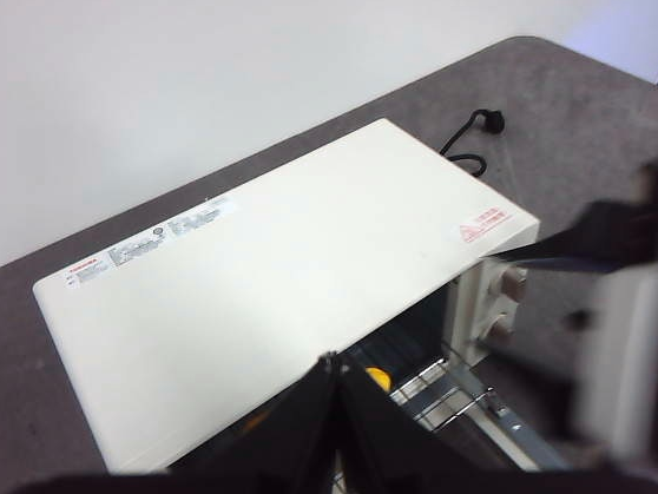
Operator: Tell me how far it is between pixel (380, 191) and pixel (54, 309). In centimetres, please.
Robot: 27.6
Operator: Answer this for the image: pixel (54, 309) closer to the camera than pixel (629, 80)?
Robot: yes
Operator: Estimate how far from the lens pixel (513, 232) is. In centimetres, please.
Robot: 42.3
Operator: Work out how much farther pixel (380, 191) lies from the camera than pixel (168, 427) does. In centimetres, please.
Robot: 13.9
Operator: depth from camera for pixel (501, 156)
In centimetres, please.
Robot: 81.3
